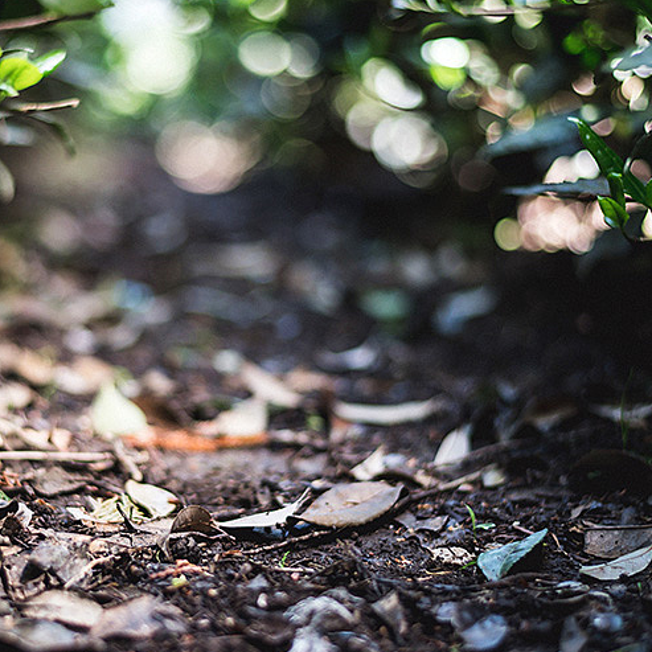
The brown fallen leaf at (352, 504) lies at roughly 46 cm from the camera.
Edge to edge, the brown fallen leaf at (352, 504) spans 2 cm.
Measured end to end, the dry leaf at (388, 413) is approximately 6 cm.
